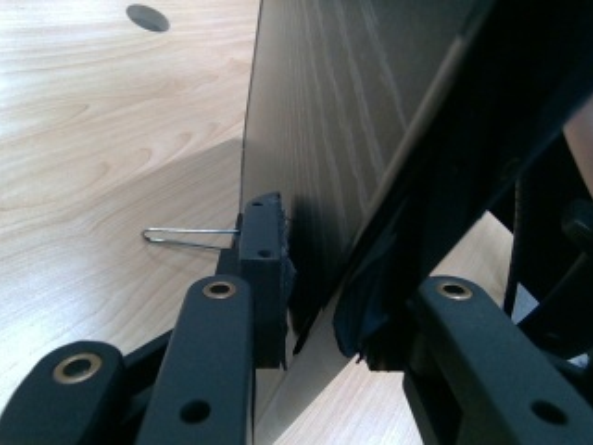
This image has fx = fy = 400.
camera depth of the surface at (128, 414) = 6 cm
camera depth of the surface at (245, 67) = 49 cm
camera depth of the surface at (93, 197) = 29 cm
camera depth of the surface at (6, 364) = 21 cm
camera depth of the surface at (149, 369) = 7 cm
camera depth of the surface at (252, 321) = 7 cm
